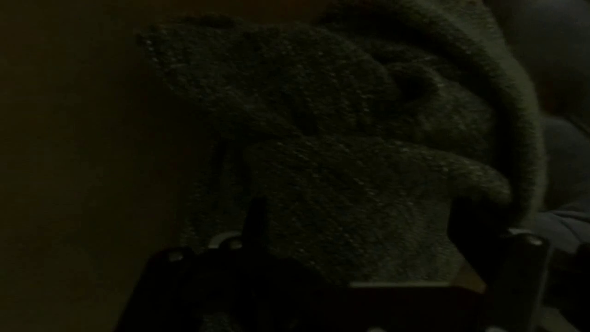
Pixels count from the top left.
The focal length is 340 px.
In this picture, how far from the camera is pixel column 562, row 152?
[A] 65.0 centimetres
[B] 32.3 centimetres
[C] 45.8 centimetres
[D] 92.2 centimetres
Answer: C
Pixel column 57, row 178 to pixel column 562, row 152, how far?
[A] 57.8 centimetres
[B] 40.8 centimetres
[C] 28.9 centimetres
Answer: A
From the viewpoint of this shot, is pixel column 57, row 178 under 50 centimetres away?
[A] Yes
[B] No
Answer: A
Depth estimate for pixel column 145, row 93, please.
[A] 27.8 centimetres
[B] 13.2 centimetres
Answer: A
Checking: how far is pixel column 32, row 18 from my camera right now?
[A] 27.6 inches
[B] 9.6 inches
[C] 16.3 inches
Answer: B
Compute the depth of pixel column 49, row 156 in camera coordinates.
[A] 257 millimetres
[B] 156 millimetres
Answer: A
